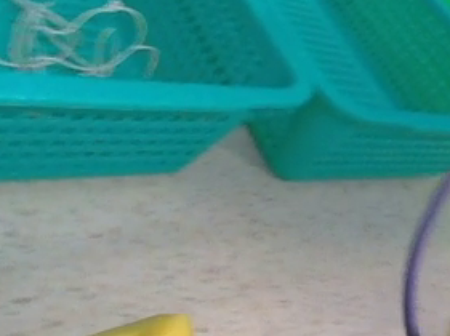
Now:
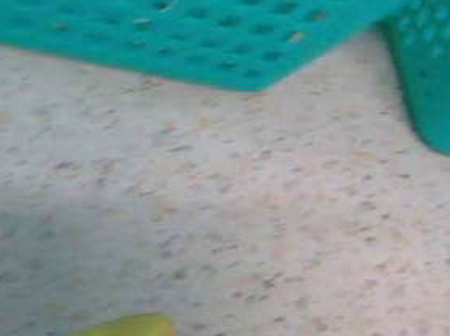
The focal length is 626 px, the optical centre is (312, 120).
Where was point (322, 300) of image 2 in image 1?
[243, 274]
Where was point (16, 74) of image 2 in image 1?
[52, 193]
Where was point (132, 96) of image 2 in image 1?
[113, 190]
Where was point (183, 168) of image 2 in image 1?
[153, 223]
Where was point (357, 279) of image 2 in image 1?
[258, 260]
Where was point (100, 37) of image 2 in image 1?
[97, 164]
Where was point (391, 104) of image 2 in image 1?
[253, 158]
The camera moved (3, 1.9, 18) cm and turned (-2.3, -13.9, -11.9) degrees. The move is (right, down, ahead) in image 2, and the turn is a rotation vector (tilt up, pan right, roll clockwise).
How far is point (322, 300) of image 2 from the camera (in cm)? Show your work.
Same point in image 1: (243, 274)
Lens distortion: small
Without the rotation = (243, 274) rotated by (2.3, 13.9, 11.9) degrees = (367, 246)
Parallax in y = 246 − 300 = -54 px
Pixels from centre = 246 − 120 = 126 px
Depth = (focal length × move down − pixels from centre × move ahead) ÷ parallax = (626 × 1.9 − 126 × 18) ÷ (-54) = (1189.4 − 2268) ÷ (-54) = -1078.6 ÷ (-54) = 20.0 cm
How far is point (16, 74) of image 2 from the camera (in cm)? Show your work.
Same point in image 1: (52, 193)
Lens distortion: small
Without the rotation = (52, 193) rotated by (2.3, 13.9, 11.9) degrees = (210, 127)
Parallax in x = 210 − 16 = 194 px
Pixels from centre = 210 − 312 = -102 px
Depth = (focal length × move right − pixels from centre × move ahead) ÷ parallax = (626 × 3 − (-102) × 18) ÷ 194 = (1878 − (-1836)) ÷ 194 = 3714 ÷ 194 = 19.1 cm
